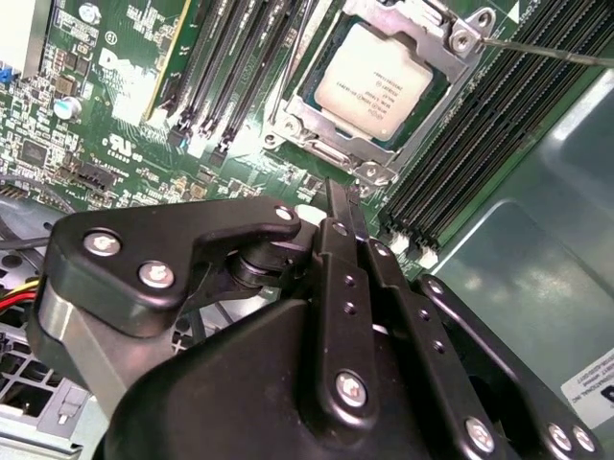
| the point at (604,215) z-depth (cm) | 14.6 |
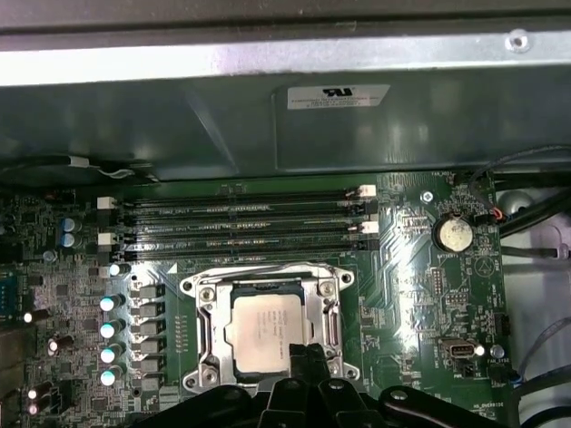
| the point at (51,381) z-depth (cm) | 20.6 |
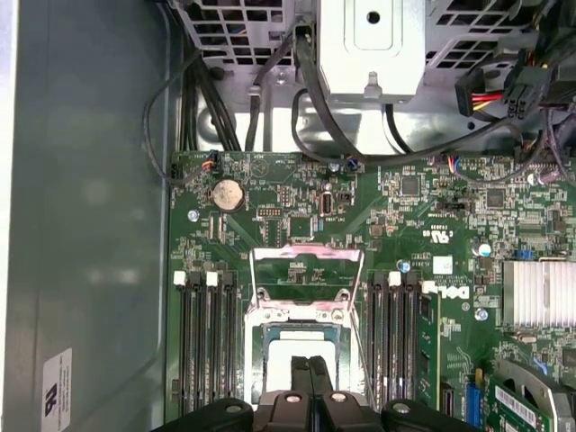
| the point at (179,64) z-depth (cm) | 24.2 |
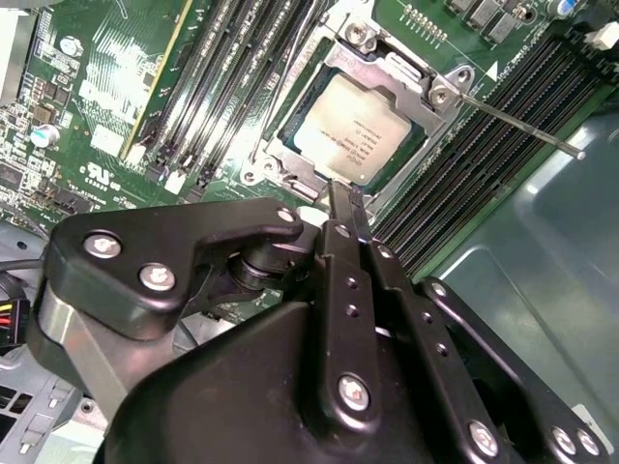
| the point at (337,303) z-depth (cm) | 8.3 |
